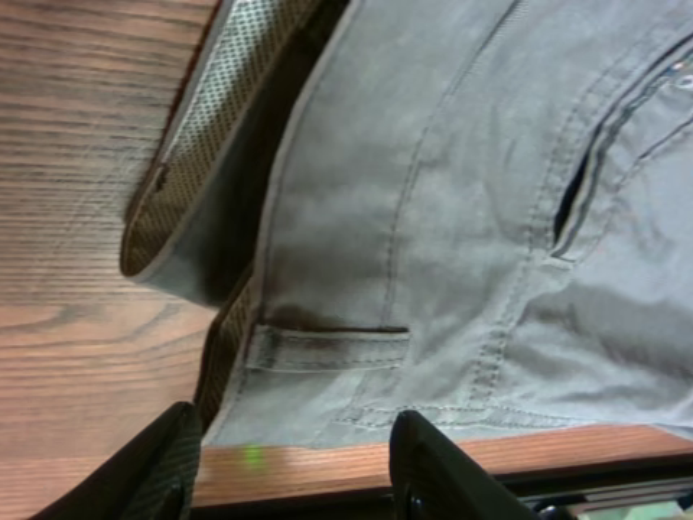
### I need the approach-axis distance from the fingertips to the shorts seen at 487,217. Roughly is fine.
3 inches

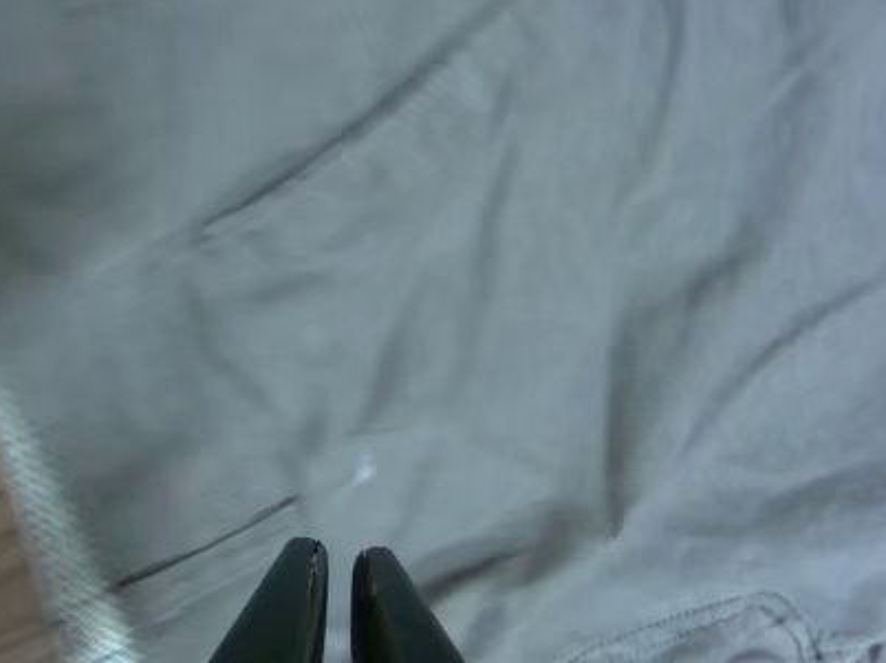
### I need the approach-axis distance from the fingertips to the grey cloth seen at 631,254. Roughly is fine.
6 inches

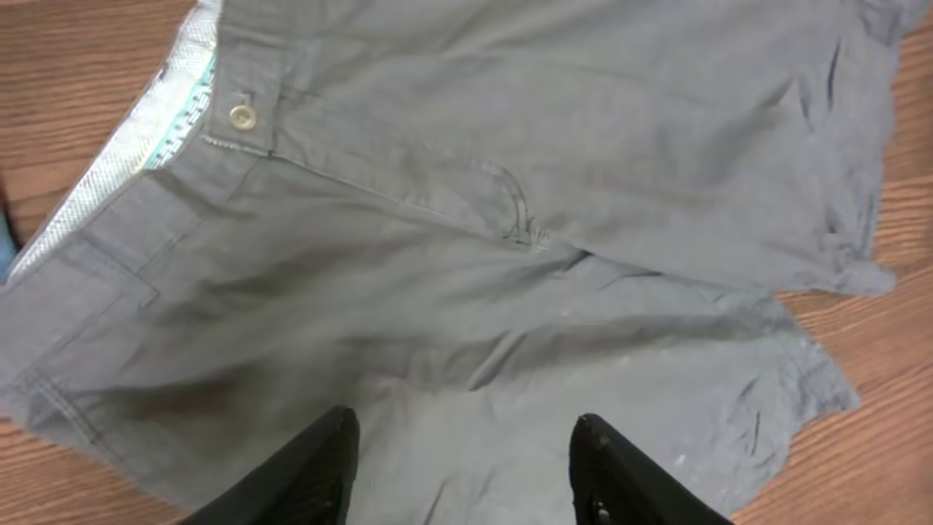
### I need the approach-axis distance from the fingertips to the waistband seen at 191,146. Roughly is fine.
8 inches

